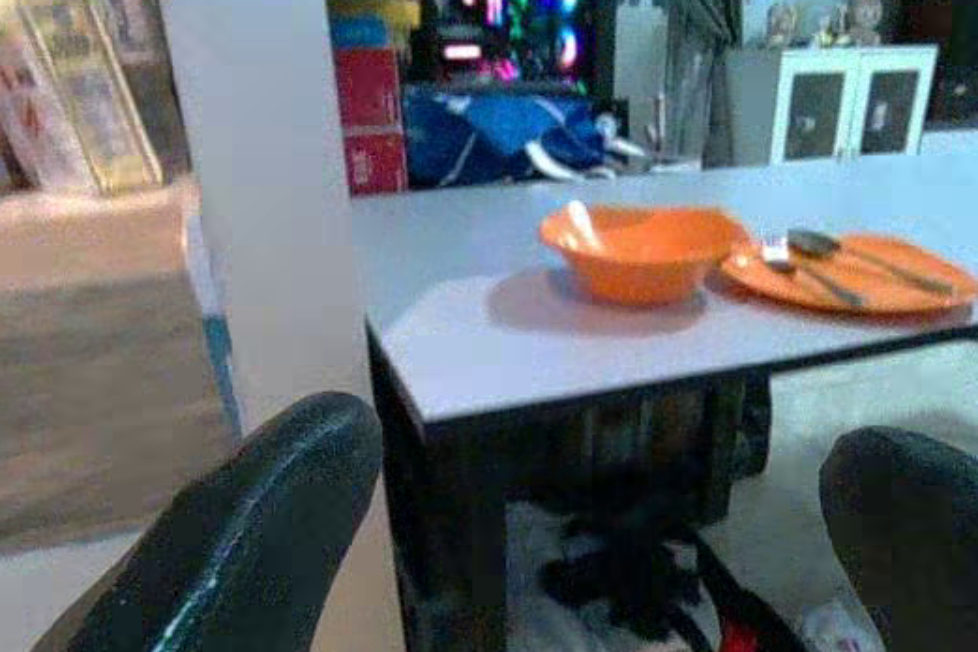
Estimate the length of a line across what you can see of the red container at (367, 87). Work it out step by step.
Real size ≈ 10.0 cm
Endpoints: (365, 47), (369, 125)
Size in pixels = √((369 − 365)² + (125 − 47)²) = 78 px
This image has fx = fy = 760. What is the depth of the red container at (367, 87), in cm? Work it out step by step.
Distance from the camera = focal length × real size / size in pixels = 760 × 10.0 / 78 = 97.4 cm
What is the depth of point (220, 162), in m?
0.460
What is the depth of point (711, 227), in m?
0.708
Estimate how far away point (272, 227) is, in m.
0.486
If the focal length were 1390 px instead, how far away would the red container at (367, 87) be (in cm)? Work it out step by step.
Distance from the camera = focal length × real size / size in pixels = 1390 × 10.0 / 78 = 178.2 cm
